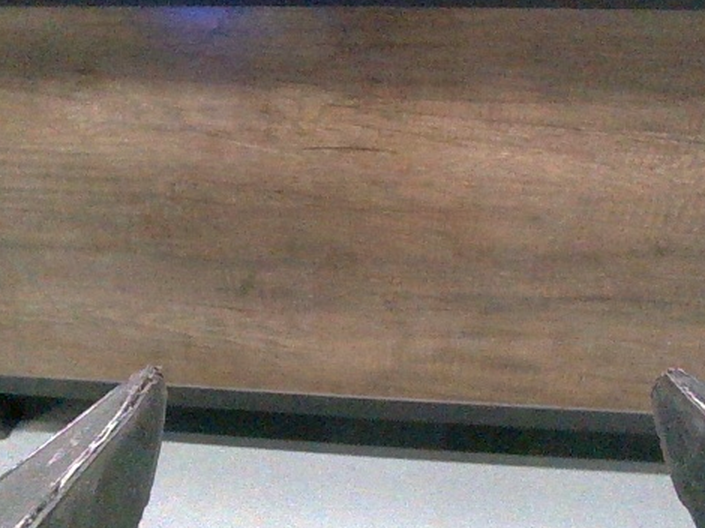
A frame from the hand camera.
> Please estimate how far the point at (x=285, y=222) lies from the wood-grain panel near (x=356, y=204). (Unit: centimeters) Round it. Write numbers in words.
six centimetres
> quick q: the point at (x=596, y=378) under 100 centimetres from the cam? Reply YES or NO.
YES
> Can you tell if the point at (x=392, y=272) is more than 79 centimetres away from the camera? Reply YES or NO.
NO
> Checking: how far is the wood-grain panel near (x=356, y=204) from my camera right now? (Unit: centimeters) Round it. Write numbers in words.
fifty-one centimetres
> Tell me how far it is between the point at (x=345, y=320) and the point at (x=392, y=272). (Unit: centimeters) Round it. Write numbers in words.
seven centimetres
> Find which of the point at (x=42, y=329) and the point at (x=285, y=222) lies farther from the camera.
the point at (x=42, y=329)
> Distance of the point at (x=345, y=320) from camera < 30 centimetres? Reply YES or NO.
NO
